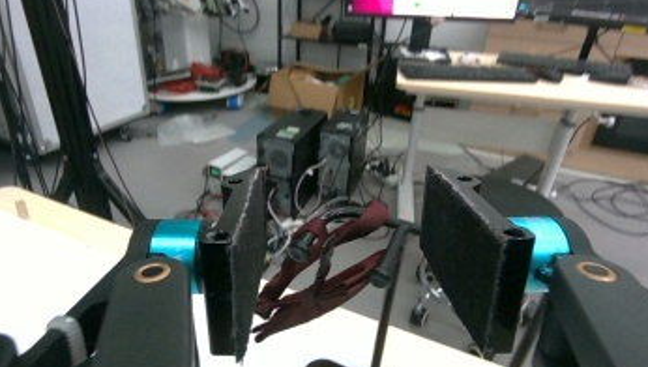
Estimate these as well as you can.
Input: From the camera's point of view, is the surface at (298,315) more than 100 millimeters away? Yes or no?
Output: Yes
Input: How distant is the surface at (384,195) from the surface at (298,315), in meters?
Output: 1.776 meters
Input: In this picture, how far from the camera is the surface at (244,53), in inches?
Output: 128.0 inches
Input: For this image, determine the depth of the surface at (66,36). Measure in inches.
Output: 45.6 inches
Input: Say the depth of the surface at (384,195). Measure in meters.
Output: 2.020 meters
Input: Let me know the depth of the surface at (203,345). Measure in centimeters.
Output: 39.0 centimeters
